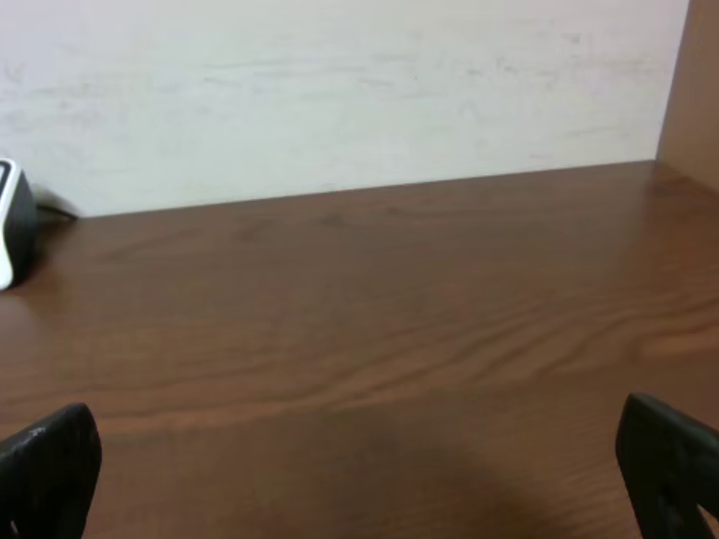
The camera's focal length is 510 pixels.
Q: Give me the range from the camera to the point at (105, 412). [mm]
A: 322 mm
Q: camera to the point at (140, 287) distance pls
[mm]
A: 449 mm
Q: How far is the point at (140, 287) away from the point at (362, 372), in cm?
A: 22.8 cm
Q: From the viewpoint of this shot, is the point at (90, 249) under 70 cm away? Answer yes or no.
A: yes
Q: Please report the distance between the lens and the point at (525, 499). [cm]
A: 26.7 cm
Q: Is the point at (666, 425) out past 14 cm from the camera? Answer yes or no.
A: no
